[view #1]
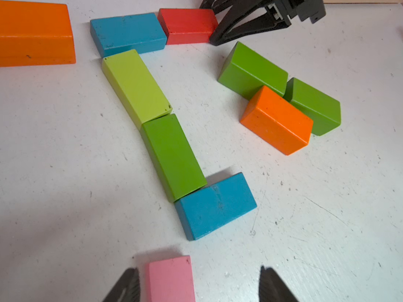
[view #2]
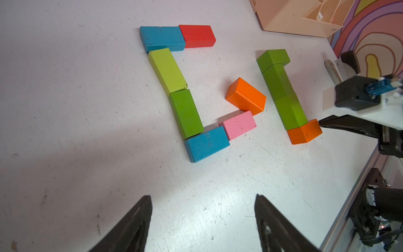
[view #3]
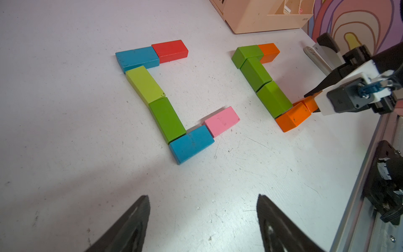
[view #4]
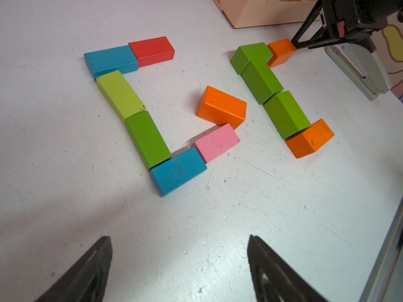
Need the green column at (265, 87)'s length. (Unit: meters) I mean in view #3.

0.06

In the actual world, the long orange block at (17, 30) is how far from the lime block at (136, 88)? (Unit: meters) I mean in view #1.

0.08

